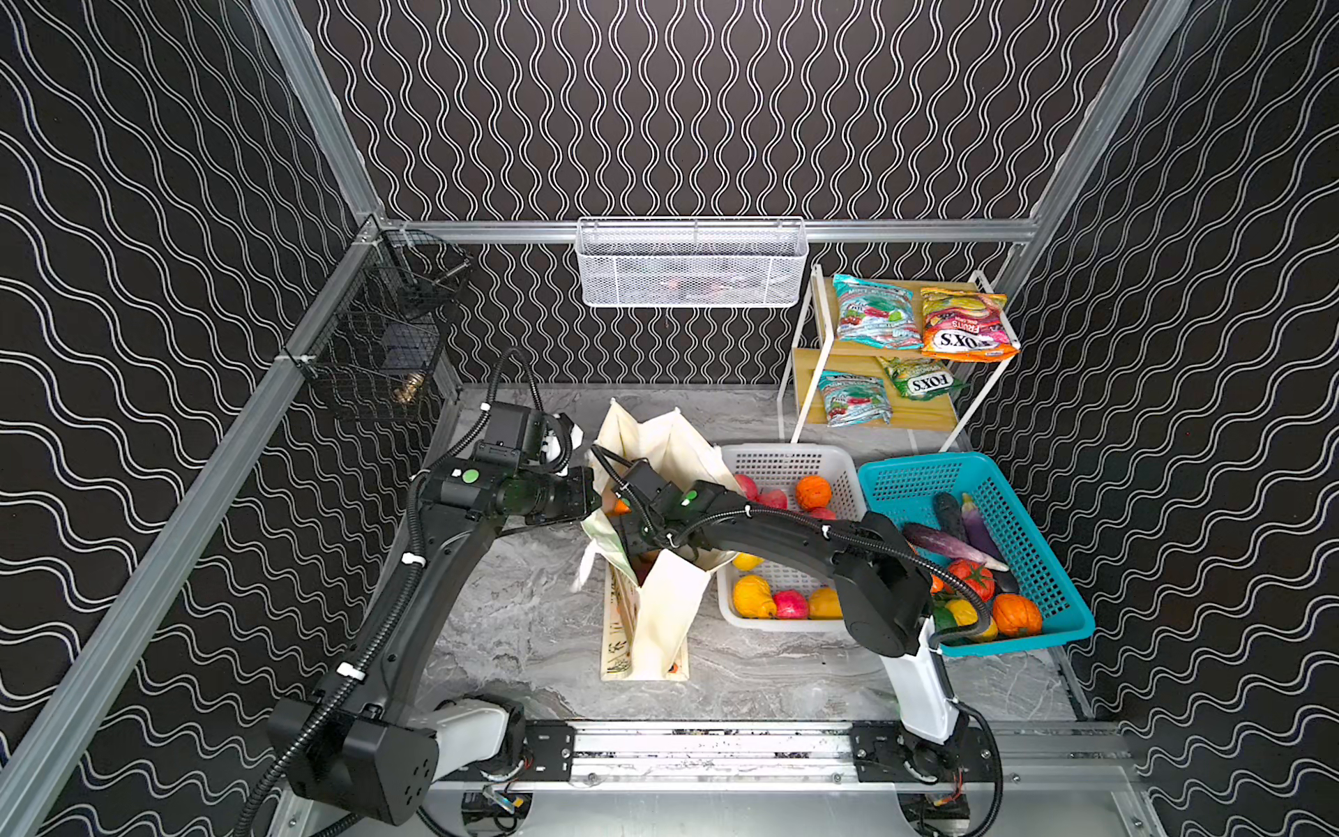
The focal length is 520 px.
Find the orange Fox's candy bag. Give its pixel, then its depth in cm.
(957, 325), 80.6 cm
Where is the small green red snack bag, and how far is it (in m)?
(849, 398), 0.933 m
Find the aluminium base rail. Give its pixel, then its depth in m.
(607, 755), 0.771 m
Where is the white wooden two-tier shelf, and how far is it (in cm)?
(915, 353), 80.3 cm
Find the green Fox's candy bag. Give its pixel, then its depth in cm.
(918, 379), 97.8 cm
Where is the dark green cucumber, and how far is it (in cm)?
(952, 517), 97.4 cm
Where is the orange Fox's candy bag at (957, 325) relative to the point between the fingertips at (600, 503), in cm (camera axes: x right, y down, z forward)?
54.5, -27.0, 4.8
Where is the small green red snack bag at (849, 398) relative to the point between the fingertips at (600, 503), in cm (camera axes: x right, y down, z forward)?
42.1, -16.7, 17.5
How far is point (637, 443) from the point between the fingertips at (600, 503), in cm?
12.7
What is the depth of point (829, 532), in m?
0.541
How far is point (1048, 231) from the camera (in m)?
0.931
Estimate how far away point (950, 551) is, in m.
0.920
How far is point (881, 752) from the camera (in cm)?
75.7
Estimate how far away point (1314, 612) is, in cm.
52.7
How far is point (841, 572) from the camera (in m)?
0.510
